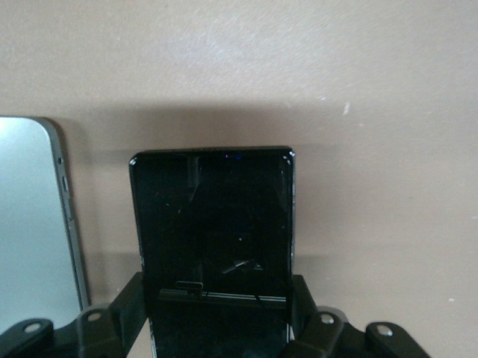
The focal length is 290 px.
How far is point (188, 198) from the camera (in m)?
0.12
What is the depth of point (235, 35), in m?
0.13
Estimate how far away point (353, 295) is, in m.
0.17
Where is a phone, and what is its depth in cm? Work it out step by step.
Position in the image: (214, 206)
Edge pixels: (140, 252), (293, 252)
Apparent size = 293 − 140 = 153 px
Actual size ≈ 6.9 cm
Depth = focal length × actual size ÷ apparent size = 290 × 6.9 ÷ 153 = 13.1 cm
